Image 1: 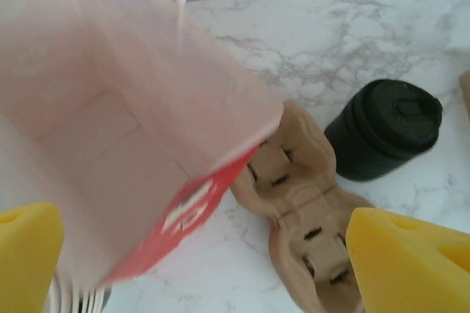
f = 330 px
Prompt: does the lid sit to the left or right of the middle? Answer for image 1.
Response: Right

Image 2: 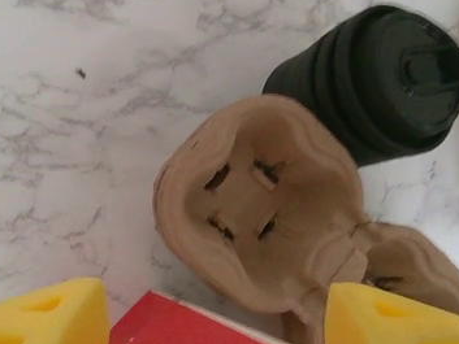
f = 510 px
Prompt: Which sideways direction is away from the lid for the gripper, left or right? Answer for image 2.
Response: Left

